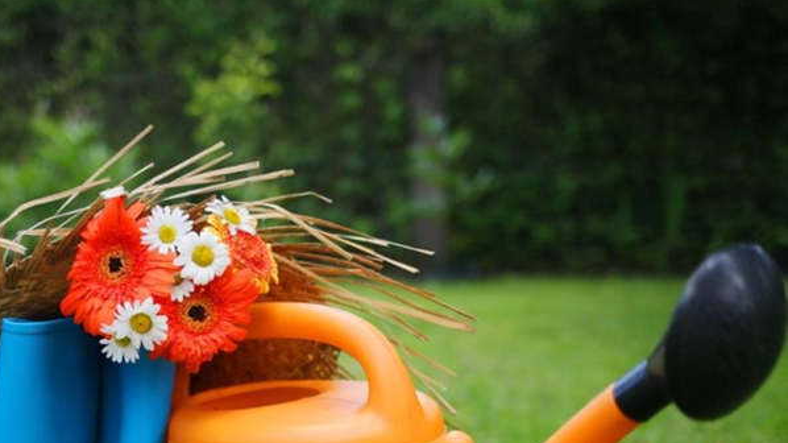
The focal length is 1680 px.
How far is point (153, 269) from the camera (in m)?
1.363
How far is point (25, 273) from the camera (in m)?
1.374
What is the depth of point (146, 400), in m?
1.432
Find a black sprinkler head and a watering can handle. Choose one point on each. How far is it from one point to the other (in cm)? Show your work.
Black sprinkler head: pixel (713, 339), depth ≈ 116.8 cm
Watering can handle: pixel (347, 340), depth ≈ 139.6 cm
Gap across the image ≈ 25.2 cm
Depth gap = 139.6 − 116.8 = 22.8 cm
Total distance = √(gap across the image² + depth gap²) = √(25.2² + 22.8²) = 34.0 cm
